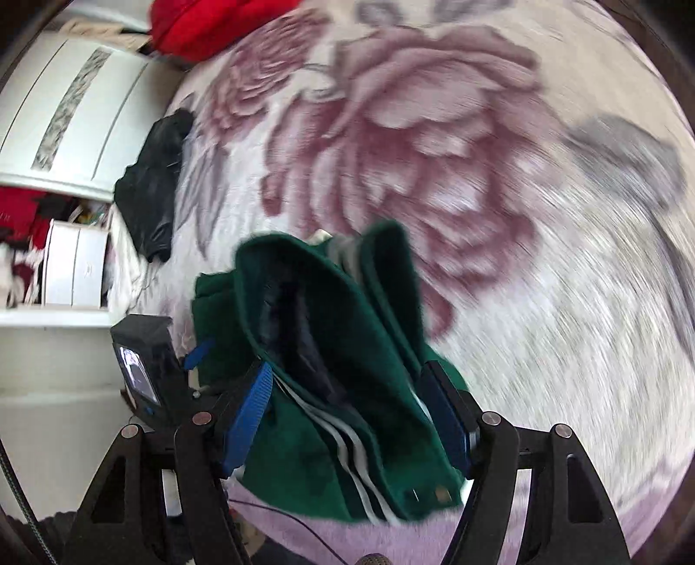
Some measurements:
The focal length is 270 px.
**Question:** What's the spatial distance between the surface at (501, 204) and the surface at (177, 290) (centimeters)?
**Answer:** Looks like 63.2 cm.

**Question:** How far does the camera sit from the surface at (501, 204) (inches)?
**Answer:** It's about 9.4 in away.

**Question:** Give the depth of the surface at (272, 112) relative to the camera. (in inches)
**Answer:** The depth is 16.6 in.

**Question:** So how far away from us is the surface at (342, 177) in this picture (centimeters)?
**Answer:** Estimated at 33.3 cm.

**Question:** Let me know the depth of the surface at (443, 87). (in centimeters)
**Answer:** Maybe 26.4 cm.

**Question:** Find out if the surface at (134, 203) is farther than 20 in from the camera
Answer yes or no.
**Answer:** yes

